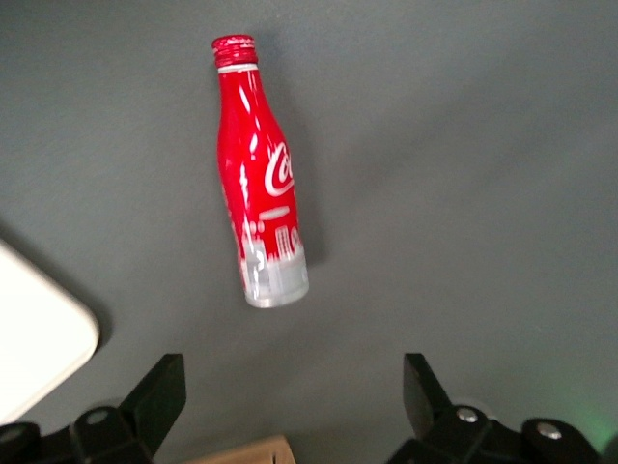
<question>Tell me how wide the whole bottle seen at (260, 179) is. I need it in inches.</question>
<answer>around 1.9 inches</answer>
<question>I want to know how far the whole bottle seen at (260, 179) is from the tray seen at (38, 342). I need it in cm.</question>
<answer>around 24.3 centimeters</answer>
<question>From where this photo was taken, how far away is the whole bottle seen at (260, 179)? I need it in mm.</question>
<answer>around 238 millimeters</answer>
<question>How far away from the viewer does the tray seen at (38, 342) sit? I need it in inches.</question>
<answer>around 12.1 inches</answer>
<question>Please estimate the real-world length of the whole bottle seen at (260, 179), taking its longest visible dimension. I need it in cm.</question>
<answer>around 17.8 centimeters</answer>
